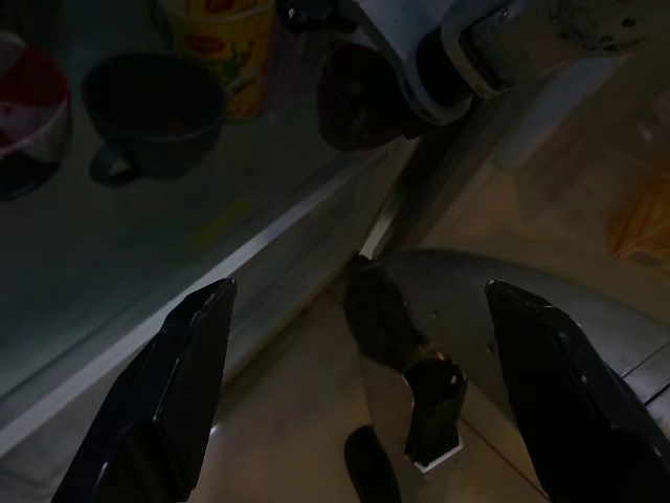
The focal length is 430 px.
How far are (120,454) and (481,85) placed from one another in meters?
0.24

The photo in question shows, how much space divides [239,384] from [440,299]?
0.49 metres

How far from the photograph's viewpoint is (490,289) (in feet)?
0.35

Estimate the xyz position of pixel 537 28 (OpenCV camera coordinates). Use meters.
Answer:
(0.092, -0.103, 0.196)

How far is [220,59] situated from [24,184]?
7.18 inches

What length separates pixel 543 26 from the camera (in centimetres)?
19.4

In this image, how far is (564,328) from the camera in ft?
0.26

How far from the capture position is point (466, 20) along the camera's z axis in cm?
21.6

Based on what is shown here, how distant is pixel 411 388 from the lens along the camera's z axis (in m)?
0.38

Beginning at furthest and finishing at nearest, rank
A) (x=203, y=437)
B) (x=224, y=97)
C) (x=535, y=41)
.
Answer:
(x=224, y=97), (x=535, y=41), (x=203, y=437)

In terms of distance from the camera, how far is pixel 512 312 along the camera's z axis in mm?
95

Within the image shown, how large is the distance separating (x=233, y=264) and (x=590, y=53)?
0.920 feet

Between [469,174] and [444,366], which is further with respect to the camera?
[469,174]

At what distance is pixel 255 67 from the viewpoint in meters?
0.38

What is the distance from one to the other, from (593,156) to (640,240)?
0.309ft

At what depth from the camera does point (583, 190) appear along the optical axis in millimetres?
424

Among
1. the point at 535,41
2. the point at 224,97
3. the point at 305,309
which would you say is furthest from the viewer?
the point at 305,309

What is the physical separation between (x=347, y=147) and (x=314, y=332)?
514mm

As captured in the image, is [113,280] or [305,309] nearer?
[113,280]

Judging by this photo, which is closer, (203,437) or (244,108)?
(203,437)

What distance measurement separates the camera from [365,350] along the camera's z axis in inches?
16.57

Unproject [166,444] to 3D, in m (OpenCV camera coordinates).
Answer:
(-0.027, 0.030, 0.067)

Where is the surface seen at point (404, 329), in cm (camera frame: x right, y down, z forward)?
(5.7, 6.8, 36.8)
